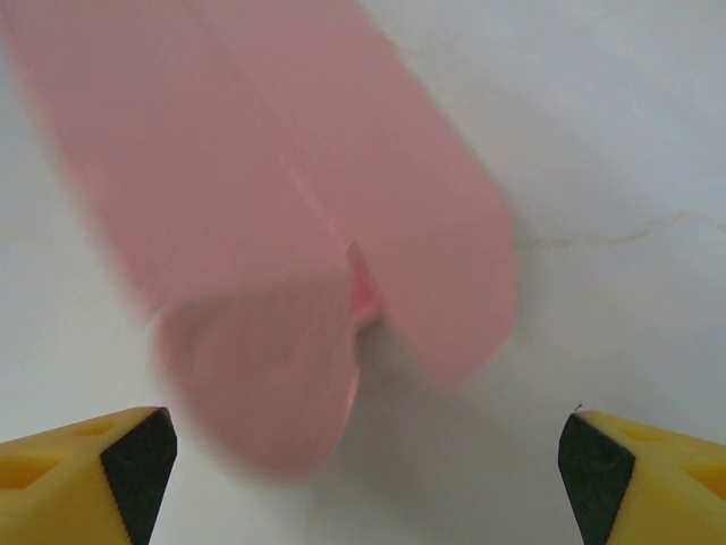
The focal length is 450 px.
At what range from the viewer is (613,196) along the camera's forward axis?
223 mm

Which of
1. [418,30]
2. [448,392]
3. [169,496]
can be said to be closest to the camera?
[169,496]

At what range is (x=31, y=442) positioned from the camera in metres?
0.074

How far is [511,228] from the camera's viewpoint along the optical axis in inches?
8.20

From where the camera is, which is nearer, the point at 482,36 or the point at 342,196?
the point at 342,196

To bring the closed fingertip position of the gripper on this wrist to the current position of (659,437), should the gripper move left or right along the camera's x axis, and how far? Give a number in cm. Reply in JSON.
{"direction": "right", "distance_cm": 5.1}

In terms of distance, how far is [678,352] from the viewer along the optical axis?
0.203m

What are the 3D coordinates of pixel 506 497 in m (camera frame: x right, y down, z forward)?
(0.056, 0.087, 0.171)

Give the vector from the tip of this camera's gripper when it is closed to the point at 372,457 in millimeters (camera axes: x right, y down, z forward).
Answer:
(3, 36, 74)

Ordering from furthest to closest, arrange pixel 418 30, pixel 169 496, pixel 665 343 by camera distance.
pixel 418 30 > pixel 665 343 > pixel 169 496

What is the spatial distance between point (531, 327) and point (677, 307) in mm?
78

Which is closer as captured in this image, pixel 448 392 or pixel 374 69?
pixel 448 392

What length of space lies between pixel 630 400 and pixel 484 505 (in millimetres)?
80

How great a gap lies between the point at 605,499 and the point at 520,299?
0.126 metres

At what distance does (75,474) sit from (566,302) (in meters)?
0.193

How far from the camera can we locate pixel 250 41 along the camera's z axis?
21.6cm

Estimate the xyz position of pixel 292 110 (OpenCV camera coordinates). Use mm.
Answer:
(-32, -75, 208)

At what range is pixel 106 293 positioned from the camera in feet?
0.559

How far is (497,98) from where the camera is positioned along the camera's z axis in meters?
0.231

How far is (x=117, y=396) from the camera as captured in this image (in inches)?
6.30

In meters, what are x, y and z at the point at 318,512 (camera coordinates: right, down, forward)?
(-0.015, 0.086, 0.159)

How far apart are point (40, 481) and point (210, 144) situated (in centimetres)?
15.9

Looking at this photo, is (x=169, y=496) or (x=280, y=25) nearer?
(x=169, y=496)

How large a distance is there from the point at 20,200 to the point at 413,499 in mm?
192

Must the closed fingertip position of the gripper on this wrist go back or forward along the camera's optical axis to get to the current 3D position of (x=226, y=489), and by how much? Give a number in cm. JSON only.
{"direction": "forward", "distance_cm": 6.3}

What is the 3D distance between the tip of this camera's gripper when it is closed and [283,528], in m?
0.089

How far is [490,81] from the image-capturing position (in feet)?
0.767
